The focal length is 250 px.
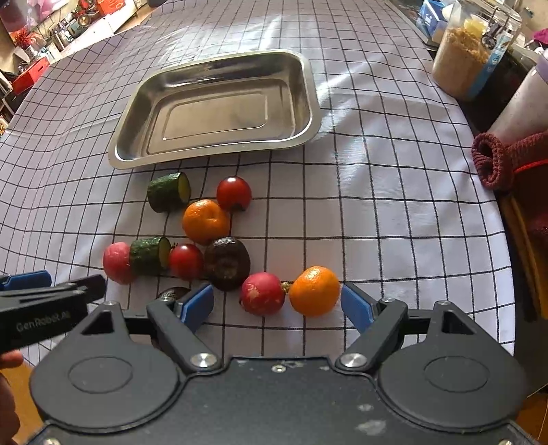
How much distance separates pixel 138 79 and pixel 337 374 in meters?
0.513

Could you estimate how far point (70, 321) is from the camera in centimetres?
10.5

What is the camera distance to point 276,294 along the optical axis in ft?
0.630

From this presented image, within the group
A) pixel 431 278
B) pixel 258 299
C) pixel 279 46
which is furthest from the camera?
pixel 279 46

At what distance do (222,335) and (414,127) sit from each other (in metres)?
0.327

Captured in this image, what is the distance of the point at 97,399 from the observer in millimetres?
35

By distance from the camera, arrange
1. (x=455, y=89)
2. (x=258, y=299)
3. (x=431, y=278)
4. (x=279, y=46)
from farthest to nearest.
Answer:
(x=279, y=46), (x=455, y=89), (x=431, y=278), (x=258, y=299)

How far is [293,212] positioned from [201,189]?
10.2cm

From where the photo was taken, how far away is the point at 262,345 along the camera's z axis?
206 millimetres

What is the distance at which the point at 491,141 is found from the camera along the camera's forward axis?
8.56 inches

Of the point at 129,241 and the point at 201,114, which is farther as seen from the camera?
the point at 201,114

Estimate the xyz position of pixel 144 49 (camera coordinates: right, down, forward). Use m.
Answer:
(-0.306, -0.399, 0.410)

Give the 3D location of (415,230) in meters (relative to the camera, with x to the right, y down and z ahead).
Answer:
(0.137, 0.003, 0.233)

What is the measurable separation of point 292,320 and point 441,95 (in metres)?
0.381

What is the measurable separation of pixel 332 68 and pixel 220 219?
0.937 feet

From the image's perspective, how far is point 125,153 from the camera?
27.1cm

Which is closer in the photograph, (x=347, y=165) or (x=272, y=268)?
(x=272, y=268)

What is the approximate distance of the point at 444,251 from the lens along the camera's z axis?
223 mm

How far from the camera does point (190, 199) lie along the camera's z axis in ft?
0.853

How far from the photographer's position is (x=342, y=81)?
30.7 cm

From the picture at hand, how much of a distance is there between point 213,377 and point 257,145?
0.720 ft

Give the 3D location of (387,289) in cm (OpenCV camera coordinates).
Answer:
(9.9, 5.8, 21.6)
